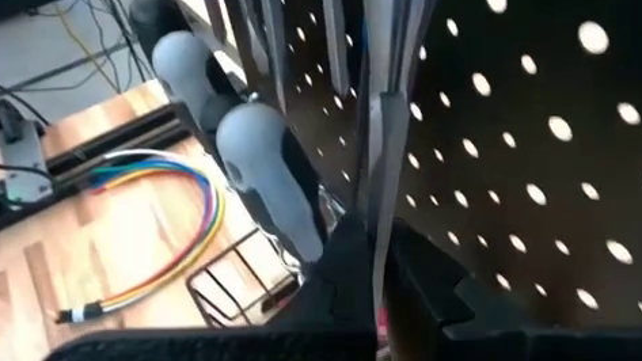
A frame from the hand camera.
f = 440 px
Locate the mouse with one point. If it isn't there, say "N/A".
N/A
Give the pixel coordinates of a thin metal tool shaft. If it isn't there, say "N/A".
column 378, row 175
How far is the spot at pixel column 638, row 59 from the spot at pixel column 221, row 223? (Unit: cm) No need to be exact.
49
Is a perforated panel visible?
Yep
